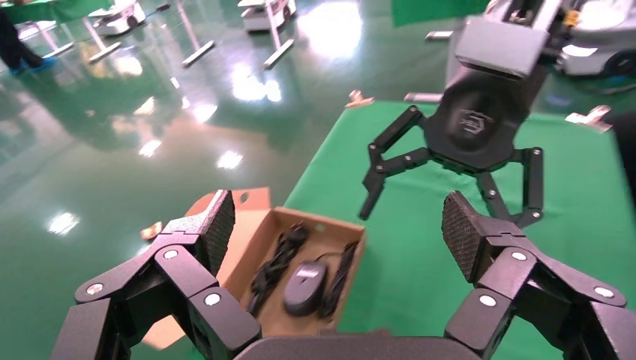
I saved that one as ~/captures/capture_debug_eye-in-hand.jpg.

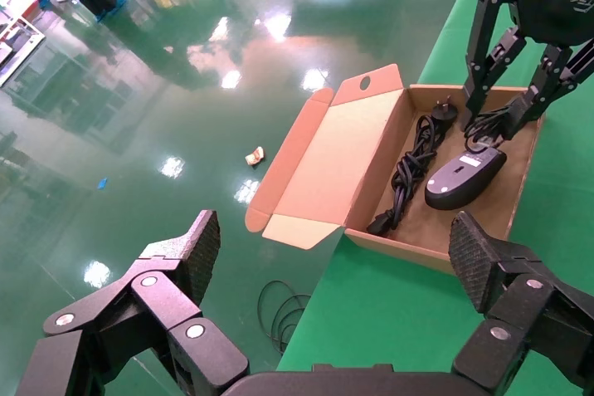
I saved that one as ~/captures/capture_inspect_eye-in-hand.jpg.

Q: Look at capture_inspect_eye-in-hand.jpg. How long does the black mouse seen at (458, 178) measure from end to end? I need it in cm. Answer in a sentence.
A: The estimated length of the black mouse seen at (458, 178) is 10 cm.
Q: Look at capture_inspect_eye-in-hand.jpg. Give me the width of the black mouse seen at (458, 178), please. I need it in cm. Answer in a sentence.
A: The real-world width of the black mouse seen at (458, 178) is close to 5 cm.
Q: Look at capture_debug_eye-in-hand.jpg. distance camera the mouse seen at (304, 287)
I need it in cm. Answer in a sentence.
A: Looking through the camera, the mouse seen at (304, 287) is about 50 cm away.
